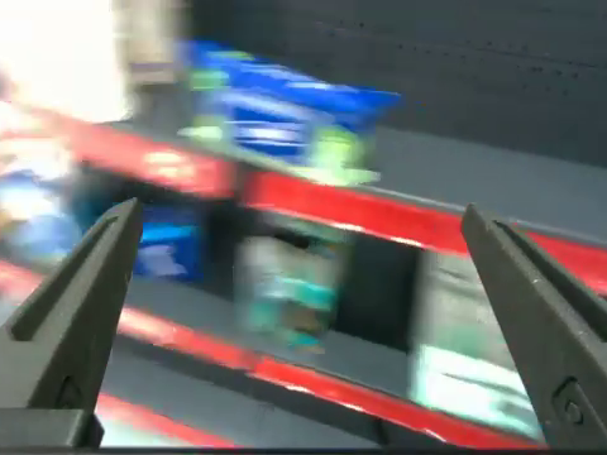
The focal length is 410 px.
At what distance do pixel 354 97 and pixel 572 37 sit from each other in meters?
0.39

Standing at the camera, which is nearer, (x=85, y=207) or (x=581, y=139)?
(x=581, y=139)

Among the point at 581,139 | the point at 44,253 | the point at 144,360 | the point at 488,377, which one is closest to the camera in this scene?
the point at 581,139

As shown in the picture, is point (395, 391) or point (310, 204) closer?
point (310, 204)

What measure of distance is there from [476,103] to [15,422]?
64.3 cm

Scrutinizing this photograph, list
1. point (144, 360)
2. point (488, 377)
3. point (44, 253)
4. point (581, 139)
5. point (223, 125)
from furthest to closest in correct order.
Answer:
point (144, 360)
point (44, 253)
point (488, 377)
point (581, 139)
point (223, 125)

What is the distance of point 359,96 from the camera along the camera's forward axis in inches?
14.58

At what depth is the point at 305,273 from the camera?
0.61m

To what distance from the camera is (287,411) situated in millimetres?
1006

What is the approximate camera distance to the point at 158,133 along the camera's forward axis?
471 mm

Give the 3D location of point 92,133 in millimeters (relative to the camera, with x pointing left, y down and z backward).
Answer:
(254, -114, -481)

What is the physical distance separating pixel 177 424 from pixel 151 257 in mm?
467

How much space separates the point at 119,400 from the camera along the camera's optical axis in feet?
3.35

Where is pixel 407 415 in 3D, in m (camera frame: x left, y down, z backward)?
(-0.166, 0.302, -0.671)

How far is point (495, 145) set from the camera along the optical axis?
509 millimetres

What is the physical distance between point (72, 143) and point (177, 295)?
405mm

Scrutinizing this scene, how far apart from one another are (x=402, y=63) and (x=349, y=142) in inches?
12.20

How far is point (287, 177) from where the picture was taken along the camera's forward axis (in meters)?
0.44

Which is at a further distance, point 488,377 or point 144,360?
point 144,360

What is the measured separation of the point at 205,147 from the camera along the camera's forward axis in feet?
1.50

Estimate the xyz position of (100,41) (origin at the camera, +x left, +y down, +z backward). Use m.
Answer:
(0.215, -0.198, -0.424)

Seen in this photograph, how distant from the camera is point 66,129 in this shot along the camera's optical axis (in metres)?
0.49

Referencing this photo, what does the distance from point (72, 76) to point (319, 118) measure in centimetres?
30.1
